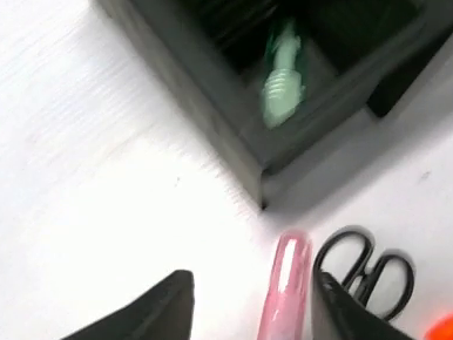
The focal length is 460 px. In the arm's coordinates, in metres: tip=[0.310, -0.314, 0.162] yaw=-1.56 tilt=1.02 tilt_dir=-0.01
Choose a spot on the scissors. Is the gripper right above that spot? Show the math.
Scissors: pixel (363, 274)
Spot straight below the gripper: (251, 285)
Offset right in the image ~ 0.072 m
Offset up in the image ~ 0.007 m
Image right, in the arm's axes = (cos(yaw), sin(yaw)) = (cos(-1.56), sin(-1.56)) = (0.011, -1.000)
Image up, in the arm's axes = (-sin(yaw), cos(yaw)) = (1.000, 0.011)
Move = offset right * image right + offset up * image up = 0.072 * (0.011, -1.000) + 0.007 * (1.000, 0.011) = (0.008, -0.072) m
Goal = tip + move = (0.310, -0.314) + (0.008, -0.072) = (0.318, -0.386) m
Distance to move = sqrt(0.008**2 + (-0.072)**2) = 0.072 m
Lined up (within 0.02 m)? 0.072 >= 0.02, so no
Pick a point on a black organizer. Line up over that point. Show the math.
Black organizer: pixel (196, 7)
Spot straight below the gripper: (251, 285)
Offset right in the image ~ -0.026 m
Offset up in the image ~ 0.126 m
Image right, in the arm's axes = (cos(yaw), sin(yaw)) = (cos(-1.56), sin(-1.56)) = (0.011, -1.000)
Image up, in the arm's axes = (-sin(yaw), cos(yaw)) = (1.000, 0.011)
Move = offset right * image right + offset up * image up = -0.026 * (0.011, -1.000) + 0.126 * (1.000, 0.011) = (0.126, 0.027) m
Goal = tip + move = (0.310, -0.314) + (0.126, 0.027) = (0.436, -0.287) m
Distance to move = sqrt(0.126**2 + 0.027**2) = 0.129 m
Lined up to begin with (within 0.02 m)? 0.129 >= 0.02, so no
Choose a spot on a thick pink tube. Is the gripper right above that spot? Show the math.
Thick pink tube: pixel (279, 335)
Spot straight below the gripper: (251, 285)
Offset right in the image ~ 0.019 m
Offset up in the image ~ -0.030 m
Image right, in the arm's axes = (cos(yaw), sin(yaw)) = (cos(-1.56), sin(-1.56)) = (0.011, -1.000)
Image up, in the arm's axes = (-sin(yaw), cos(yaw)) = (1.000, 0.011)
Move = offset right * image right + offset up * image up = 0.019 * (0.011, -1.000) + (-0.030) * (1.000, 0.011) = (-0.030, -0.019) m
Goal = tip + move = (0.310, -0.314) + (-0.030, -0.019) = (0.280, -0.333) m
Distance to move = sqrt((-0.030)**2 + (-0.019)**2) = 0.036 m
Lined up (within 0.02 m)? 0.036 >= 0.02, so no
